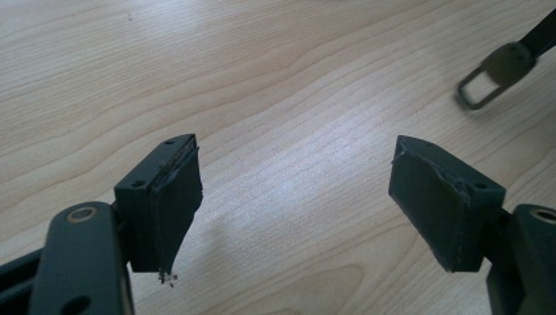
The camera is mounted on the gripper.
Find the depth of the dark strap. Answer "None" if you can't see it. Answer: Approximately 15.8 cm
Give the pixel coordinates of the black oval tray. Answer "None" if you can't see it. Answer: None
